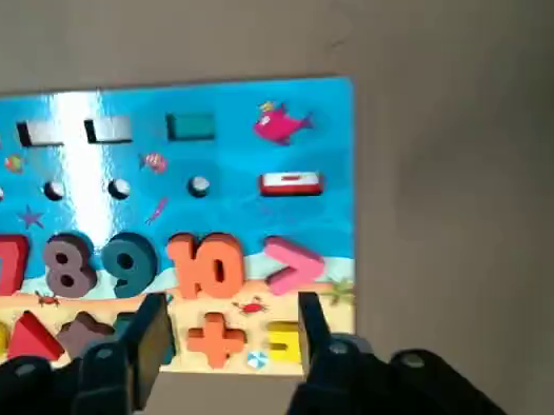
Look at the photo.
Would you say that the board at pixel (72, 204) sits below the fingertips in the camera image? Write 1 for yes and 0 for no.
0
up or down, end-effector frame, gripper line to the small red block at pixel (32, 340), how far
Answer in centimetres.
Down 6.8 cm
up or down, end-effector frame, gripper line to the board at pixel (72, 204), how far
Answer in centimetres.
Up 2.3 cm
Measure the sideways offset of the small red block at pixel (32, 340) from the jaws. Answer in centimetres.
Left 13.4 cm
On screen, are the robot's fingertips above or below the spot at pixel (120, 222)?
Below
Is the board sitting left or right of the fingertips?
Left
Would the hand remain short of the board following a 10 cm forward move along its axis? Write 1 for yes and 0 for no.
0
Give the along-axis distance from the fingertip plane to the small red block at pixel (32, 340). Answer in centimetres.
9.2 cm
